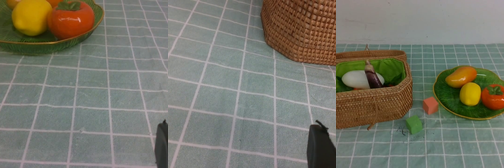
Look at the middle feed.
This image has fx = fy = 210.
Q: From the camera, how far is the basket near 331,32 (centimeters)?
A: 29.6 cm
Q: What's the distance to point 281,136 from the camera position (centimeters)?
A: 22.7 cm
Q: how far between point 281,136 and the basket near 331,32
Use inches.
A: 6.6 in
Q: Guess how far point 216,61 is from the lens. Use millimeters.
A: 287 mm
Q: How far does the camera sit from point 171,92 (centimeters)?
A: 23.5 cm
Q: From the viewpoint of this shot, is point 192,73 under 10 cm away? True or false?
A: false
